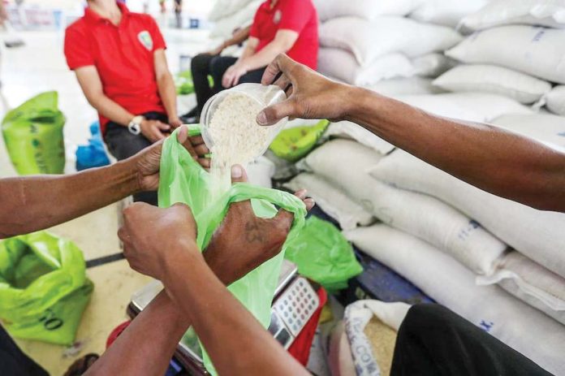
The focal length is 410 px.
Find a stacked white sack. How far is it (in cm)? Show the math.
Position in the image: (404, 205)
Endpoints: (313, 151), (497, 260)
Span in pixels = √((497 − 313)² + (260 − 151)²) = 214 px
Actual span ≈ 72.0 cm
Distance = focal length × actual span / span in pixels = 410 × 72.0 / 214 = 137.9 cm
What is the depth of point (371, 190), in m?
1.46
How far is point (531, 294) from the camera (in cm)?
106.8
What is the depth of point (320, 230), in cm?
148.8
